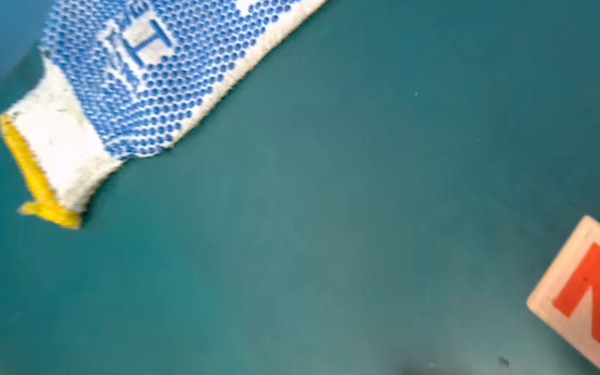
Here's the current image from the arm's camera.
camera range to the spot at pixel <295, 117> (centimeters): 23
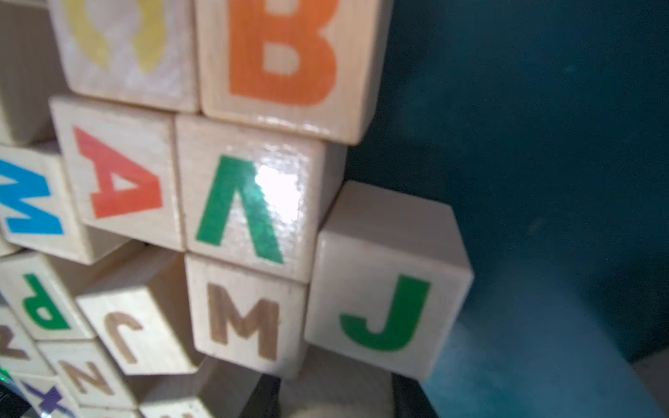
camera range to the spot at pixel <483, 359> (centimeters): 9
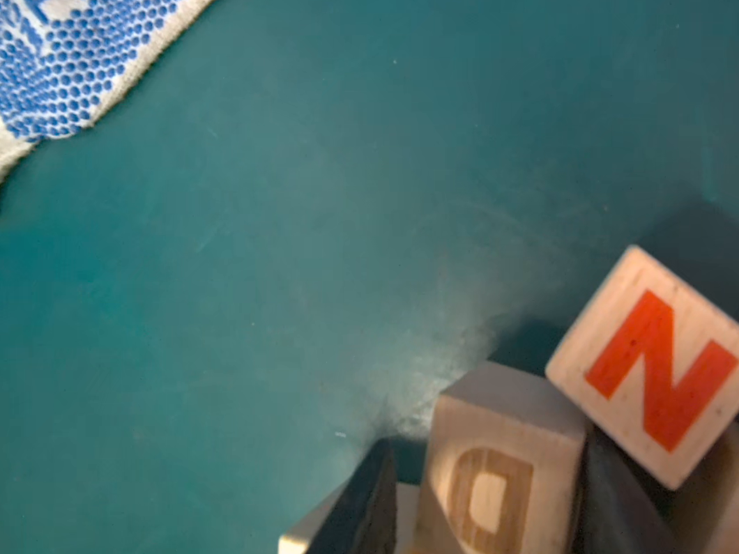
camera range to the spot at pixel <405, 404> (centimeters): 14
